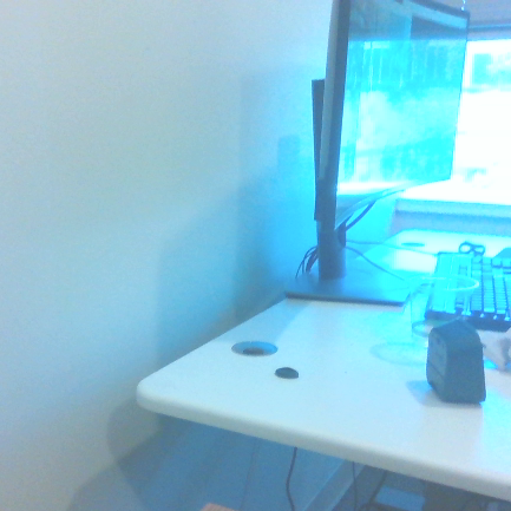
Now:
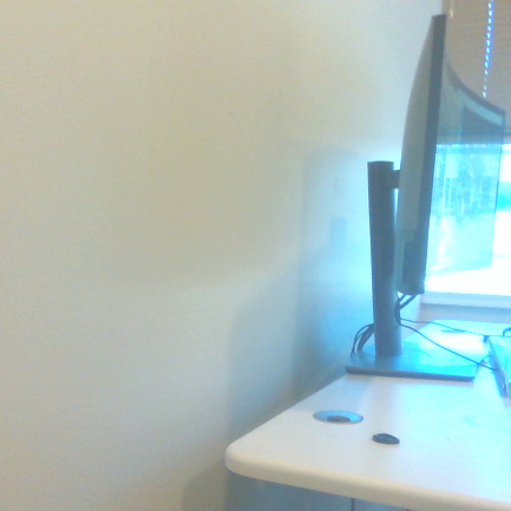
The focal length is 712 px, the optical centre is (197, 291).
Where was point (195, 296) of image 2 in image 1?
[112, 240]
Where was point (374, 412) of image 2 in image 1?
[291, 342]
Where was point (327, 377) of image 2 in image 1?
[276, 296]
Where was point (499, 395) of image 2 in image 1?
[420, 322]
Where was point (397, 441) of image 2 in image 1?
[296, 376]
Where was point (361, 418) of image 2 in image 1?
[276, 349]
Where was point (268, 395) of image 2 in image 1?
[205, 321]
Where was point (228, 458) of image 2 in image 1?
[138, 394]
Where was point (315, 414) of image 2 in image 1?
[234, 346]
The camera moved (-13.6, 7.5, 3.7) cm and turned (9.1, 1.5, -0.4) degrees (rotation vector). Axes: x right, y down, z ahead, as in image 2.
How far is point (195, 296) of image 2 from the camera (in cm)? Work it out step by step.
Same point in image 1: (112, 240)
Lens distortion: small
With the camera's turn undone = (112, 240) rotated by (-9.1, -1.5, 0.4) degrees = (93, 353)
Shift in x = 93 − 195 = -102 px
Pixels from centre = 93 − 197 = -104 px
Depth = (focal length × move right − pixels from centre × move ahead) / shift = (712 × (-13.6) − (-104) × 3.7) / (-102) = (-9683.2 − (-384.8)) / (-102) = -9298.4 / (-102) = 91.2 cm
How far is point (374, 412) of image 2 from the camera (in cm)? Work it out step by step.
Same point in image 1: (291, 342)
Lens distortion: small
With the camera's turn undone = (291, 342) rotated by (-9.1, -1.5, 0.4) degrees = (273, 458)
Shift in x = 273 − 374 = -101 px
Pixels from centre = 273 − 197 = 76 px
Depth = (focal length × move right − pixels from centre × move ahead) / shift = (712 × (-13.6) − 76 × 3.7) / (-101) = (-9683.2 − 281.2) / (-101) = -9964.4 / (-101) = 98.7 cm
